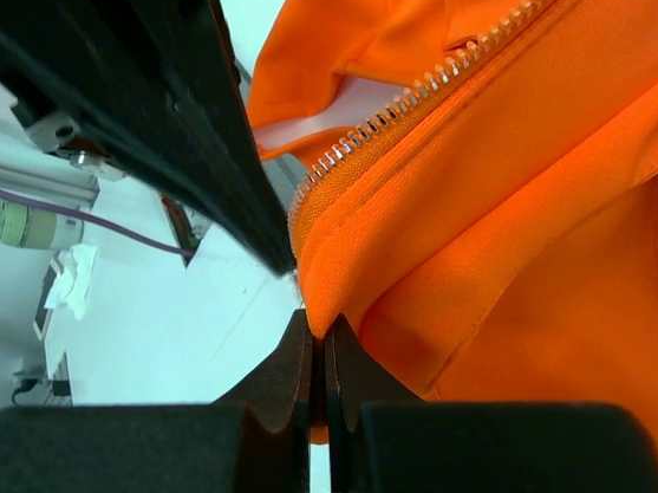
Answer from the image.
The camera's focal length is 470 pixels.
Question: how much further back is the surface at column 84, row 224 compared to the orange hem at column 415, row 307
No need to be exact. Reply in plain English.
Answer: The surface at column 84, row 224 sits 705 millimeters further back.

Question: How far into the scene is the surface at column 2, row 69, counting from the camera? No need to be exact. Reply in plain English.
Answer: Approximately 138 millimeters.

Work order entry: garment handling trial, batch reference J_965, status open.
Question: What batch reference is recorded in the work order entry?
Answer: The batch reference recorded is J_965.

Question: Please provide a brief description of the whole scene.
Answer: A dark gripper is holding a piece of bright orange fabric that has a metal-toothed zip along one edge. Beneath it is a white surface, and a purple cable and a pale green and white cylindrical object are visible at the left. A crumpled white item also lies towards the left side.

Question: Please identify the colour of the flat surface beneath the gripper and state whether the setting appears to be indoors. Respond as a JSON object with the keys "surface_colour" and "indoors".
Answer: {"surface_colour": "white", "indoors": true}

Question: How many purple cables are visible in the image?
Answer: One purple cable.

Question: Which one is less deep in the scene, the surface at column 631, row 116 or the surface at column 311, row 268? Reply in plain English.
Answer: Looks like the surface at column 311, row 268.

